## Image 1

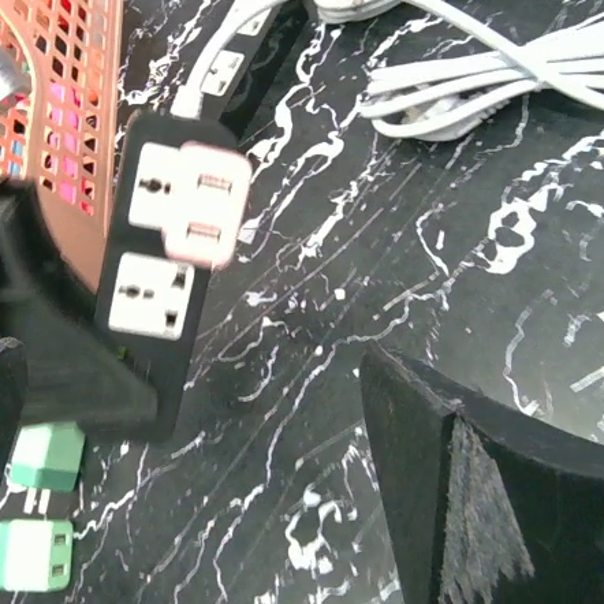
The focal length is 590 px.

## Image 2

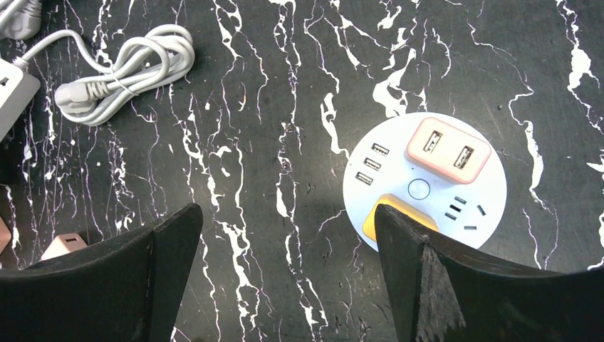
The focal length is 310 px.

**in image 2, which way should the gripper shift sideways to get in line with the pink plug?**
Right

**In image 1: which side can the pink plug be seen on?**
Left

